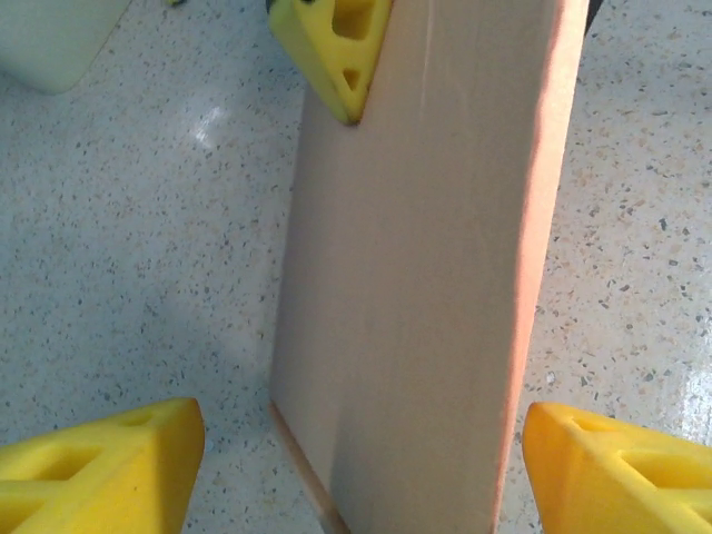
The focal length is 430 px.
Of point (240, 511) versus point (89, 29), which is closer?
point (240, 511)

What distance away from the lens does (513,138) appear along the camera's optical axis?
6.4 centimetres

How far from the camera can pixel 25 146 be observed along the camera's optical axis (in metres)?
0.308

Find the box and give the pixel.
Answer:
[412,278]

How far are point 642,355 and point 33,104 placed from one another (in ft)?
1.357

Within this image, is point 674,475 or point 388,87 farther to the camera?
point 388,87

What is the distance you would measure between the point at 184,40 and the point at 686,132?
298mm

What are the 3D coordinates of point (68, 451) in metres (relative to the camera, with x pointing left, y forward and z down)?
(0.047, 0.071, 0.031)

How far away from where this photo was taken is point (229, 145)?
0.262 m

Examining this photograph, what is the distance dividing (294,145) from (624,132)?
17.1 centimetres

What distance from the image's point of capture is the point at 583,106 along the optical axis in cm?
21.3

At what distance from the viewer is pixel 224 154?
0.262 meters

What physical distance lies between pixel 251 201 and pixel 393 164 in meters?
0.163

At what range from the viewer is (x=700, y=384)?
0.178 meters

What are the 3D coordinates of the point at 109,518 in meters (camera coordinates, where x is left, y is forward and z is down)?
(0.036, 0.062, 0.037)

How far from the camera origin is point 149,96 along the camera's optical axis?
28.7 cm

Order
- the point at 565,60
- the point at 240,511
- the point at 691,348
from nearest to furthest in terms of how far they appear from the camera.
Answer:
the point at 565,60 → the point at 691,348 → the point at 240,511

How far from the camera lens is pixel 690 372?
0.590ft
